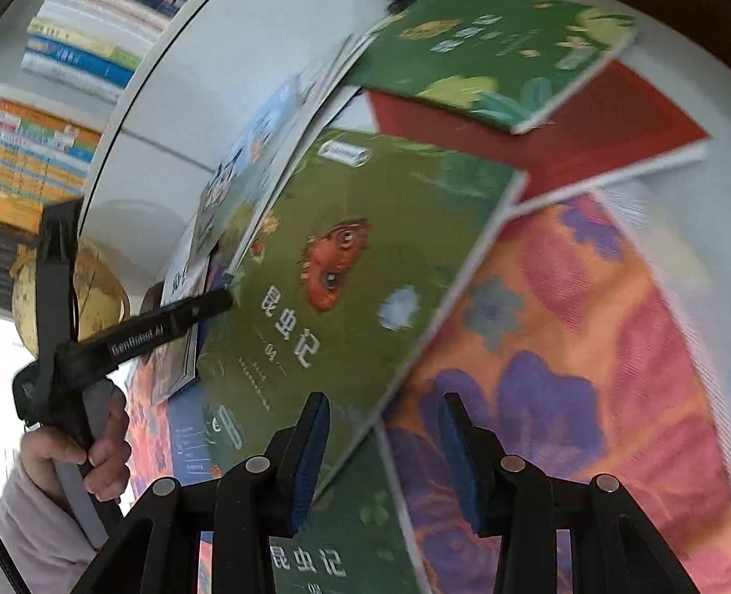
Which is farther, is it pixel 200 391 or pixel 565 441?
pixel 200 391

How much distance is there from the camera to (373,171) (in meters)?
0.18

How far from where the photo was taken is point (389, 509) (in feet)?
0.44

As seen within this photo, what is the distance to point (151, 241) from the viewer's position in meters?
0.45

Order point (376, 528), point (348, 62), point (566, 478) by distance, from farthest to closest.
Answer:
point (348, 62), point (376, 528), point (566, 478)

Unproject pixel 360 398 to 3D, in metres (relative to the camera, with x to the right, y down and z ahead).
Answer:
(-0.003, 0.050, 0.154)

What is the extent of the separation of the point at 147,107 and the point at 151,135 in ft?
0.14

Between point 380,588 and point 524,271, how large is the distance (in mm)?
176

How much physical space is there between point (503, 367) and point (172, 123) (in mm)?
458

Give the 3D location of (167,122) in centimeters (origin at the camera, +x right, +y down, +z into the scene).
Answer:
(-26.3, -23.4, 32.6)

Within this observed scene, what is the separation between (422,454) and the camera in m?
0.13

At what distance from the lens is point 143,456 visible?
37.5 cm

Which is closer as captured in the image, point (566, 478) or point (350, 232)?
point (566, 478)

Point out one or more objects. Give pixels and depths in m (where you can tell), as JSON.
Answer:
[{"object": "flowered cloth", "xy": [562, 346], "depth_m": 0.110}, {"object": "globe", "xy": [93, 288]}]

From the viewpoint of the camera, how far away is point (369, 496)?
0.467 ft

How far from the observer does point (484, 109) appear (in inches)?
5.76

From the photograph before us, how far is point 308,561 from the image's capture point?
0.495ft

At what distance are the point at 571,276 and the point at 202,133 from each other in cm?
45.0
